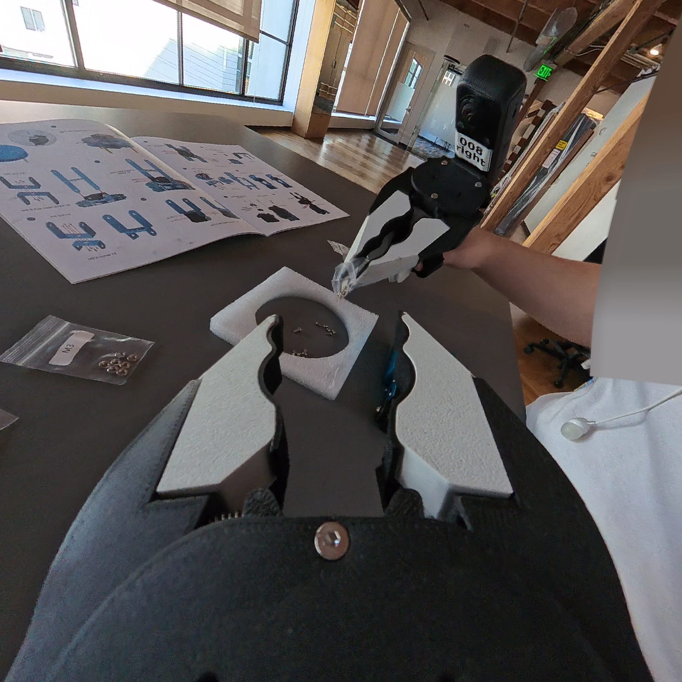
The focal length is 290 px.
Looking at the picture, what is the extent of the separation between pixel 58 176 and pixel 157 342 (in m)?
0.250

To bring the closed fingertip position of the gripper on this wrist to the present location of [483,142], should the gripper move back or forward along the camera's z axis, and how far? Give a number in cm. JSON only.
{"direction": "forward", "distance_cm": 8.0}

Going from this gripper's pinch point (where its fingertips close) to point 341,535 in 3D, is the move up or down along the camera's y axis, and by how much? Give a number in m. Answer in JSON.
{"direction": "down", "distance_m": 0.049}

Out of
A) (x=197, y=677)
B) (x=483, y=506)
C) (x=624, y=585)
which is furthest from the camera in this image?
(x=624, y=585)

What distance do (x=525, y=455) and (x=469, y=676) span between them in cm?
4.4

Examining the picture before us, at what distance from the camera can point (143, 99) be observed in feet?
9.987

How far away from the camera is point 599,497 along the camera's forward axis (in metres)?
0.188

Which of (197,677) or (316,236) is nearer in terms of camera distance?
(197,677)

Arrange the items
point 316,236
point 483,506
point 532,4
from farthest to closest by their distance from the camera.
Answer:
1. point 532,4
2. point 316,236
3. point 483,506

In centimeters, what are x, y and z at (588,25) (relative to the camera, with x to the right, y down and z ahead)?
(381.5, -486.1, 441.2)

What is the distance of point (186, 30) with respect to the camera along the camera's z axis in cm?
335.3

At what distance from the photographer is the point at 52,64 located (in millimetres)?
2515

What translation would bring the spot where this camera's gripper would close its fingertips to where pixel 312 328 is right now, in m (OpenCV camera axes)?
(-0.027, 0.002, 0.123)

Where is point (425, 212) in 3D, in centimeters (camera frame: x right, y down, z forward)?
(8.4, -12.7, 28.2)

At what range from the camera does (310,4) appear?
452.1cm

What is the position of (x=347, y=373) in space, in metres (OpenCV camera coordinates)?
(0.005, 0.027, 0.238)

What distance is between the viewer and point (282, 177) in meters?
0.539

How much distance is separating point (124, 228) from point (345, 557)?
1.131 ft

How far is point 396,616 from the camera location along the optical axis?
0.042 meters

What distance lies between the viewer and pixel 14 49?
2329mm

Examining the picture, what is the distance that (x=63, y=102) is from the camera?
2.503 metres

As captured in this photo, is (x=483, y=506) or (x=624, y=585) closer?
(x=483, y=506)

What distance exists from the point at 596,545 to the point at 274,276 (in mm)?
282

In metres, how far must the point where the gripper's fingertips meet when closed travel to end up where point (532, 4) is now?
7.998

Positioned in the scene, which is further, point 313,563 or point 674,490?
point 674,490

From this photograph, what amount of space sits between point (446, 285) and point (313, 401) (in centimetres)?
32.6
